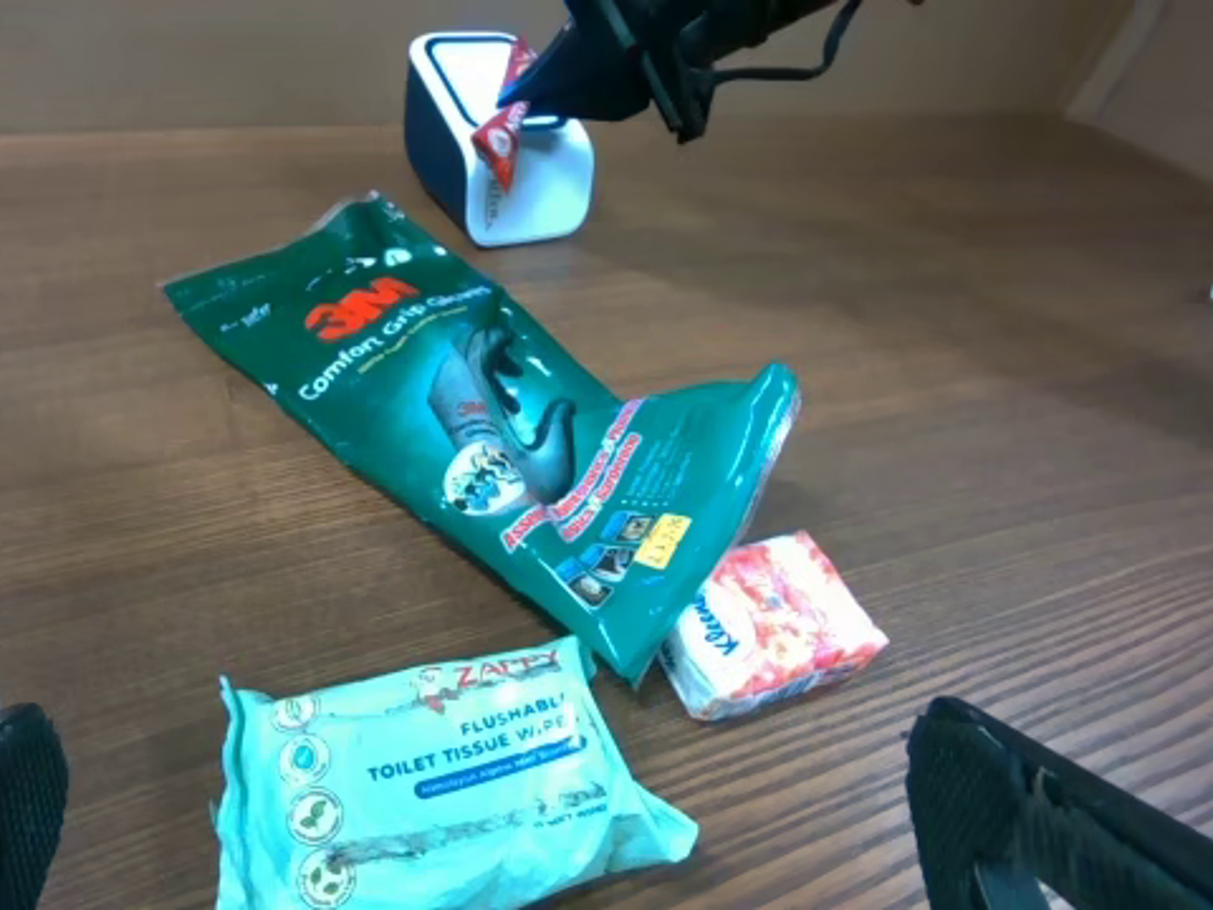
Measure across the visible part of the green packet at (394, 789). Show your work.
Physical size: about 11.1 cm
Endpoints: (214, 811), (624, 762)
Size in pixels = sqrt((624 - 214)^2 + (811 - 762)^2) = 413 px
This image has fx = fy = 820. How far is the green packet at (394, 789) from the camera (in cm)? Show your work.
Depth = focal length * physical size / size in pixels = 820 * 11.1 / 413 = 22.0 cm
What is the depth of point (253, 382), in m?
0.379
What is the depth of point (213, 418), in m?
0.358
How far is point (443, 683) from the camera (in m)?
0.239
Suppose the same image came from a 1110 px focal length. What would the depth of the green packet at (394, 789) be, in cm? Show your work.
Depth = focal length * physical size / size in pixels = 1110 * 11.1 / 413 = 29.8 cm
